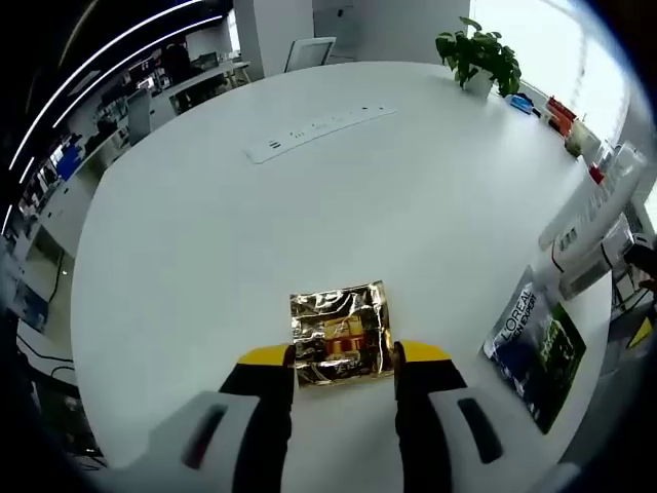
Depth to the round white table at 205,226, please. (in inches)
Around 8 inches.
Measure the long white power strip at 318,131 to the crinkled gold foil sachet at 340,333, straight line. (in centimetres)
roughly 30 centimetres
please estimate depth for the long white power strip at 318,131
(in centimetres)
Approximately 31 centimetres.
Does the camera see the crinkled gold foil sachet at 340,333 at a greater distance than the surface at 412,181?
no
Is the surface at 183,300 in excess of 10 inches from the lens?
no
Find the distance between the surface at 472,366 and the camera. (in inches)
It's about 5 inches away.
